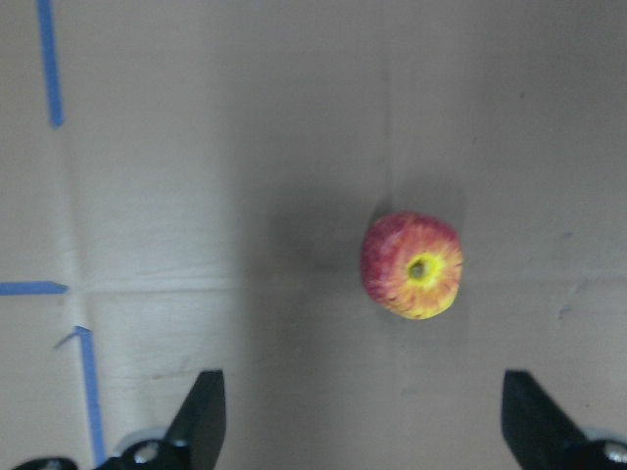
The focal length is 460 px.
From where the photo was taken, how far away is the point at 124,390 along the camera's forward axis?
0.34 meters

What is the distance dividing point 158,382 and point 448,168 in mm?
259

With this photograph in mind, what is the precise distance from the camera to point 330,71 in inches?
11.96

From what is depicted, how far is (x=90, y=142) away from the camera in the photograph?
30.4 cm

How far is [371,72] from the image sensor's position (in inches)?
12.01

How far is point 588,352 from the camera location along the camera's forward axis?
347 mm

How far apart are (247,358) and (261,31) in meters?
0.23

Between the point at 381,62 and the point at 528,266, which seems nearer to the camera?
the point at 381,62

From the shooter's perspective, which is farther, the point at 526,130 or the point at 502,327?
the point at 502,327

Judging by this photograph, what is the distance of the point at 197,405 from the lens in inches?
4.69

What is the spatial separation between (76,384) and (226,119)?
220 millimetres

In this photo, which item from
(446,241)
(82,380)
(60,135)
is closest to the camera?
(446,241)

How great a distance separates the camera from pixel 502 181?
32.1 cm

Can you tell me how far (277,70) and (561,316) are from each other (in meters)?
0.27

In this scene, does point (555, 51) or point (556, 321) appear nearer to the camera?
point (555, 51)

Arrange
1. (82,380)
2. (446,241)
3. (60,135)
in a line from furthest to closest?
1. (82,380)
2. (60,135)
3. (446,241)

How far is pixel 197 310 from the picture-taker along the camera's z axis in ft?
1.07

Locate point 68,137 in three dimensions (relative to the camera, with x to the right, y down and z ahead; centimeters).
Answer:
(-16.8, -6.5, 30.2)

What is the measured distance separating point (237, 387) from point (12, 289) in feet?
0.56

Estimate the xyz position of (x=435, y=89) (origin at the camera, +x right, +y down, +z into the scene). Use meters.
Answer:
(0.077, -0.098, 0.309)

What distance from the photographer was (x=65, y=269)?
318 mm

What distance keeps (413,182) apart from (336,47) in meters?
0.10

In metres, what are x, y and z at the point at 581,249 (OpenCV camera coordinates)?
(0.189, 0.010, 0.333)
